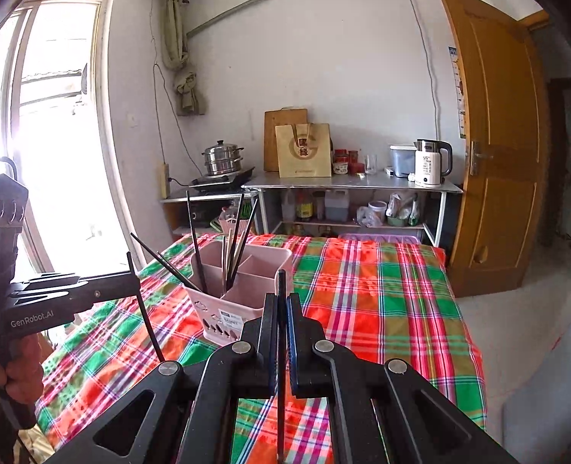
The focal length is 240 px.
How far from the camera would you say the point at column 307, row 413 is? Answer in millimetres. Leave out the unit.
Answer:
220
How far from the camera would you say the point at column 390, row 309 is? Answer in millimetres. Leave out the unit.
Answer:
366
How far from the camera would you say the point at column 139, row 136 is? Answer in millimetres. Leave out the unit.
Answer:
1209
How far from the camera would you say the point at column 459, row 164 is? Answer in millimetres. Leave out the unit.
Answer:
1250
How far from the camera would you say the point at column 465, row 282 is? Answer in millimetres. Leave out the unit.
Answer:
1146
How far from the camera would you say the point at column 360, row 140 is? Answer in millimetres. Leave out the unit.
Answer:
1416
